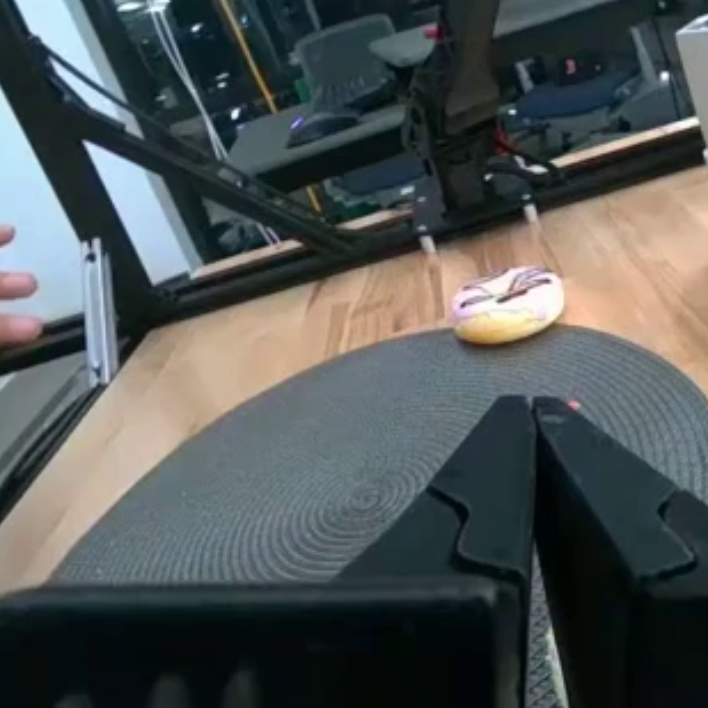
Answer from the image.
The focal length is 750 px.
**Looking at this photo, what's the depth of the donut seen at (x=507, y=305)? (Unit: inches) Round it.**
Looks like 19 in.

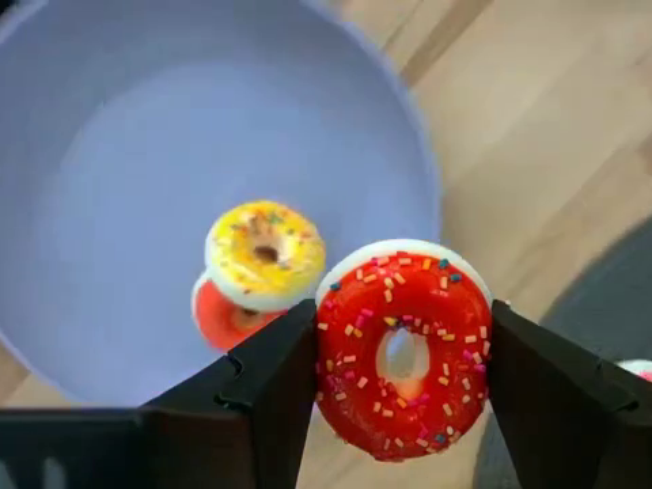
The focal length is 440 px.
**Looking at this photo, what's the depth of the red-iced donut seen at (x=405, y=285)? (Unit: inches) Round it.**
Looks like 3 in.

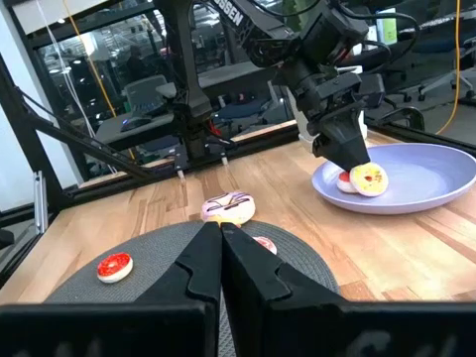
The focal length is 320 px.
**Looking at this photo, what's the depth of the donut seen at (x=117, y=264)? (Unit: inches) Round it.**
Looks like 17 in.

